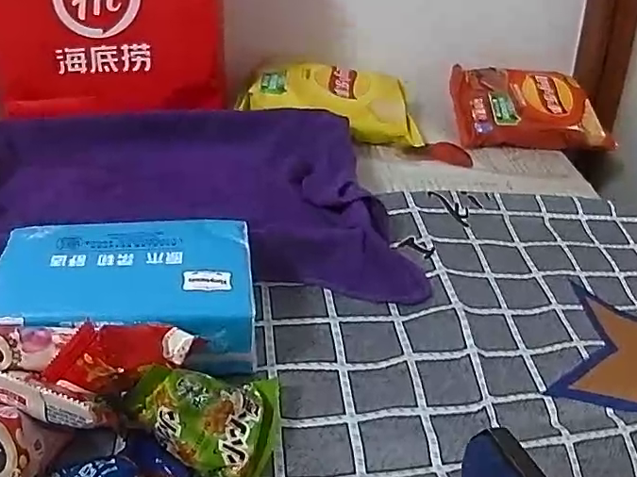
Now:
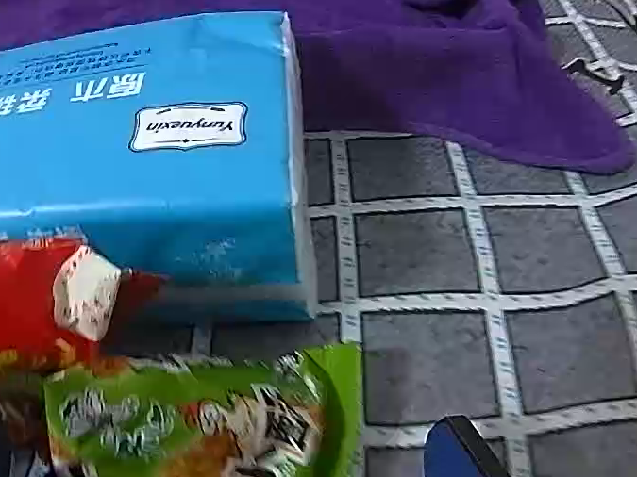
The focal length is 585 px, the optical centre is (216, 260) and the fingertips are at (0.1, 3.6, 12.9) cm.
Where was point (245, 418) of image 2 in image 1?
[235, 398]
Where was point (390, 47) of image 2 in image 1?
[293, 237]
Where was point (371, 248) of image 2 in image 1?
[282, 341]
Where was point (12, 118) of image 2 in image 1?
[114, 267]
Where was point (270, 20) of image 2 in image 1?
[237, 226]
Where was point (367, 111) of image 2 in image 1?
[280, 271]
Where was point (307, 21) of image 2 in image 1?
[246, 214]
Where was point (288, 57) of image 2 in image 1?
[247, 248]
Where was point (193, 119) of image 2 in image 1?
[208, 277]
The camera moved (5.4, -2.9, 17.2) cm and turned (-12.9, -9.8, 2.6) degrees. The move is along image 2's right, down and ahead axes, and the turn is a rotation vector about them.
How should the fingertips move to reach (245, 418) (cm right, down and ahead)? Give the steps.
Match in image 1: (235, 398)
Lens distortion: small
Without the rotation = (235, 398) rotated by (12.9, 9.8, -2.6) degrees = (338, 262)
Disparity in y = 262 − 418 = -156 px
Pixels from centre = 262 − 260 = 2 px
Depth = (focal length × move down − pixels from centre × move ahead) ÷ disparity = (585 × (-2.9) − 2 × 17.2) ÷ (-156) = (-1696.5 − 34.4) ÷ (-156) = -1730.9 ÷ (-156) = 11.1 cm
Right of the camera = (x − centre x) × depth ÷ focal length = (245 − 216) × 11.1 ÷ 585 = 0.6 cm
Down from the camera = (y − centre y) × depth ÷ focal length = (418 − 260) × 11.1 ÷ 585 = 3.0 cm
From the fingertips = (right, down, depth) − fingertips = (0.6, 3.0, 11.1) − (0.1, 3.6, 12.9) = (0.5, -0.6, -1.8) cm
Would closing now pinch that exact spot? maybe
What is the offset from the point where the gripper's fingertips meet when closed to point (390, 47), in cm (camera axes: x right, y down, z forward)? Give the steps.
Match in image 1: (293, 237)
Lens distortion: too large to triangulate
Depth by eye ≈ 18.2 cm
Right of the camera ≈ 5.9 cm
Down from the camera ≈ -7.2 cm
From the fingertips = (right, down, depth) − fingertips = (5.9, -7.2, 18.2) − (0.1, 3.6, 12.9) = (5.8, -10.8, 5.3) cm
Would closing now pinch that exact spot? no
